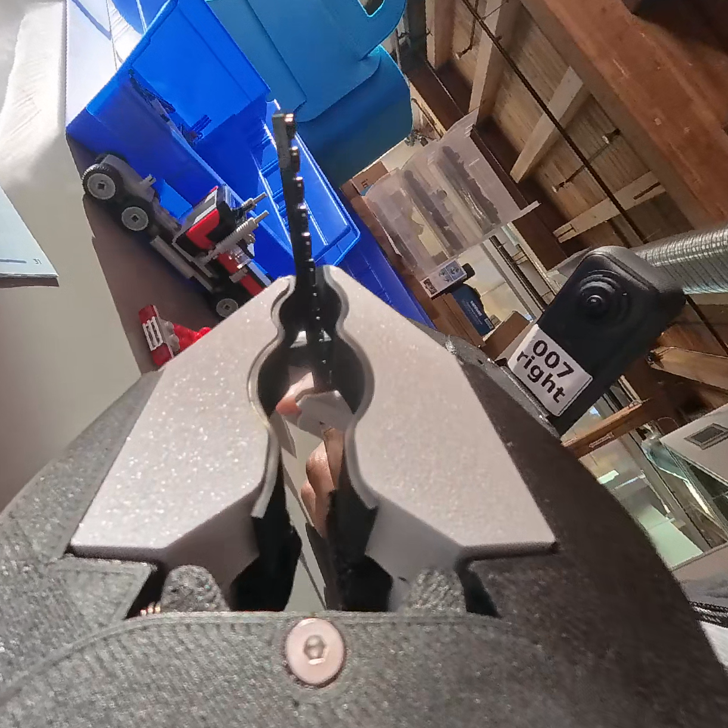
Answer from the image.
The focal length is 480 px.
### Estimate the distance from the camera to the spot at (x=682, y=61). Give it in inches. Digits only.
134.1

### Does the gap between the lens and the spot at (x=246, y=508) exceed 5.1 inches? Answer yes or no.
No

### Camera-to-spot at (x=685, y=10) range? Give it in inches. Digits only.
132.5

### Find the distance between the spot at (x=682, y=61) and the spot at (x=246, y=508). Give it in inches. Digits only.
177.0

